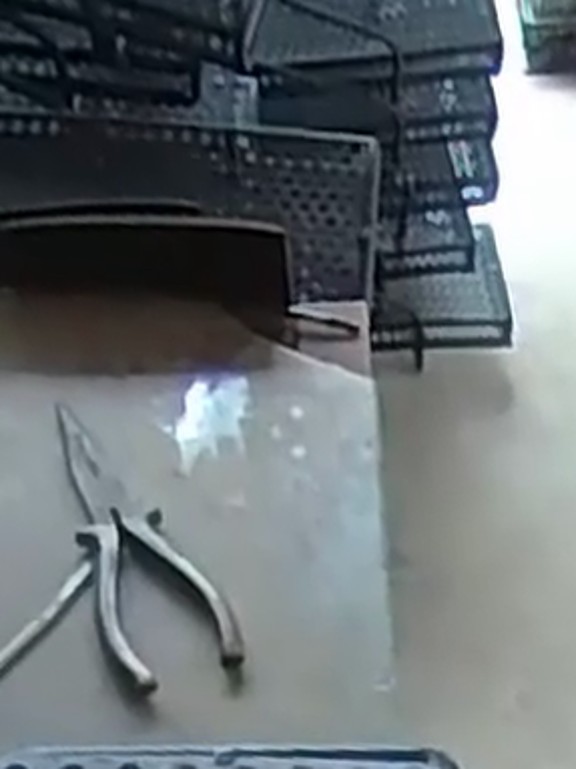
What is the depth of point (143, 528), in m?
0.669
